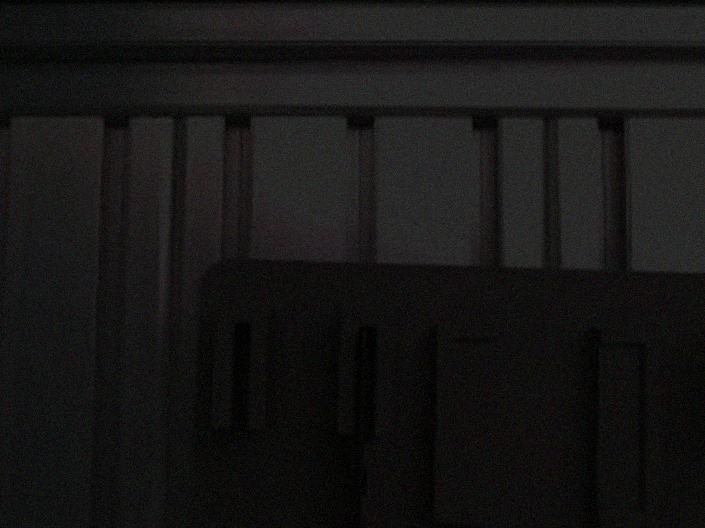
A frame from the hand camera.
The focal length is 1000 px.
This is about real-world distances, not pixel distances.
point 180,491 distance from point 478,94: 15.6 cm
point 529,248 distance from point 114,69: 14.5 cm
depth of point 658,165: 31.8 cm
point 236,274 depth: 30.8 cm
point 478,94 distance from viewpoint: 31.9 cm
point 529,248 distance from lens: 31.7 cm
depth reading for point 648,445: 29.4 cm
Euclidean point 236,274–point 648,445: 13.1 cm
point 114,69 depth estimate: 32.0 cm
